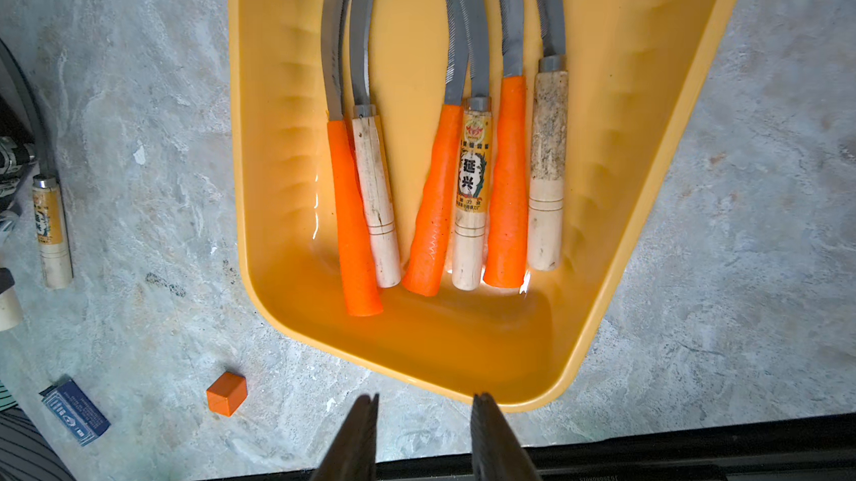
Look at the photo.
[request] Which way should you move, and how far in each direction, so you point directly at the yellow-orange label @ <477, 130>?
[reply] right 3.8 centimetres / up 3.5 centimetres
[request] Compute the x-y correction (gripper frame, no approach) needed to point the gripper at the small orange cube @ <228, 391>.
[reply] left 22.1 centimetres / down 25.3 centimetres
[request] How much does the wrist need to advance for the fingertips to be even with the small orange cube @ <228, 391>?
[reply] 20.3 centimetres
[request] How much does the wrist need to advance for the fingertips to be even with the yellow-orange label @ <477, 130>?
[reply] 16.7 centimetres
